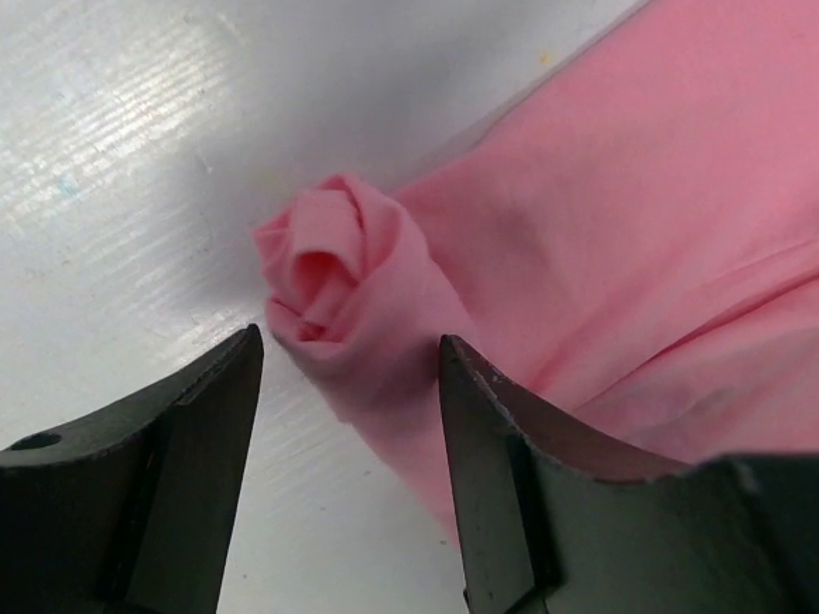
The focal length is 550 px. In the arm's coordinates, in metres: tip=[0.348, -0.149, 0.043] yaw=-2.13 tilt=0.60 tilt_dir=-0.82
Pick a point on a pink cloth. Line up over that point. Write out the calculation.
Pink cloth: pixel (622, 246)
Spot straight below the gripper: (348, 344)
Error right in the image ≈ 0.099 m
Error up in the image ≈ 0.016 m
Image right, in the arm's axes = (cos(yaw), sin(yaw)) = (cos(-2.13), sin(-2.13)) = (-0.531, -0.848)
Image up, in the arm's axes = (-sin(yaw), cos(yaw)) = (0.848, -0.531)
Move = error right × image right + error up × image up = 0.099 × (-0.531, -0.848) + 0.016 × (0.848, -0.531) = (-0.039, -0.092) m
Target = tip + move = (0.348, -0.149) + (-0.039, -0.092) = (0.309, -0.241) m
Length of the move = √((-0.039)² + (-0.092)²) = 0.100 m
Lined up before moving (within 0.02 m)? 0.100 ≥ 0.02, so no
